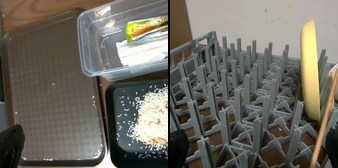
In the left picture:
Aligning with the green-and-yellow wrapper at pixel <159, 24>. Lateral correction? Vertical correction in centimeters? Reply in plain English.
Answer: 12.9 centimetres right and 5.2 centimetres up to line up with the green-and-yellow wrapper at pixel <159, 24>.
How far forward is the green-and-yellow wrapper at pixel <159, 24>, measured from the fingertips along where the gripper points in centimeters? Tell me briefly.
Answer: 27.0 centimetres from the fingertips.
